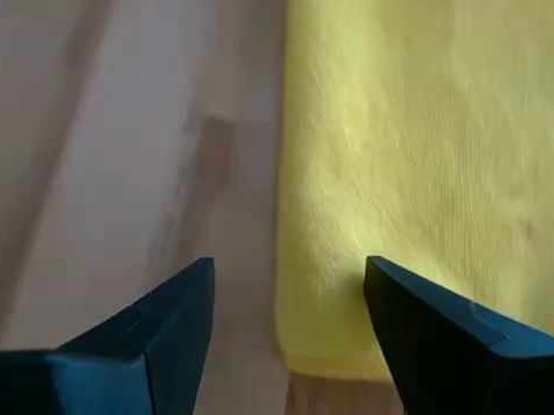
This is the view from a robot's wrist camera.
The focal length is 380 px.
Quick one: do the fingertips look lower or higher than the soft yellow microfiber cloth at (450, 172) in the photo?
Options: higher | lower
lower
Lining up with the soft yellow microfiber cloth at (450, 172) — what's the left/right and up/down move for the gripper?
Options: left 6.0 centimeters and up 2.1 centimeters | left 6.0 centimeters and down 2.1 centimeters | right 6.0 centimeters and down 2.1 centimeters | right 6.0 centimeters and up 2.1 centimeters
right 6.0 centimeters and up 2.1 centimeters
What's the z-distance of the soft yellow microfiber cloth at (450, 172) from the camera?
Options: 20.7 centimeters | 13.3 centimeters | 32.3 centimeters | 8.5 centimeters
13.3 centimeters
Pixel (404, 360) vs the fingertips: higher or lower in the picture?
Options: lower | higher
lower
